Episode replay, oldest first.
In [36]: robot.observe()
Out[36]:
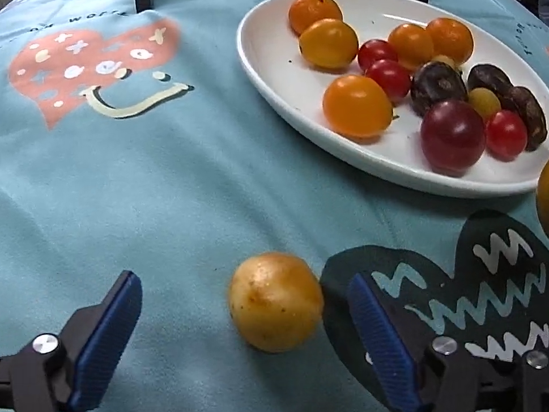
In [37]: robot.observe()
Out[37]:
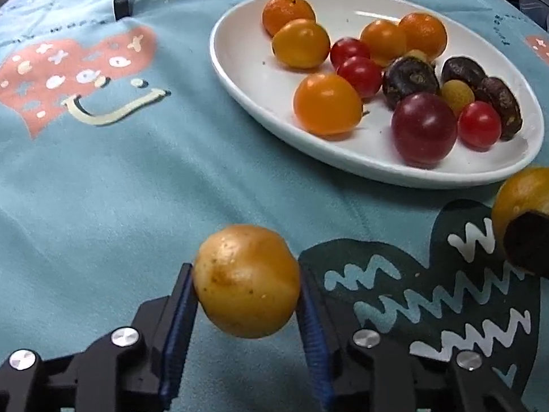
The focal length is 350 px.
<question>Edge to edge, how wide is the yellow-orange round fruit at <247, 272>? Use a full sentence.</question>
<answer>Width-wise, the yellow-orange round fruit at <247, 272> comes in at 0.032 m.</answer>
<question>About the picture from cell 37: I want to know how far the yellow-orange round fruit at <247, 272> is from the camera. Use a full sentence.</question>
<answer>Relative to the camera, the yellow-orange round fruit at <247, 272> sits at a depth of 0.097 m.</answer>
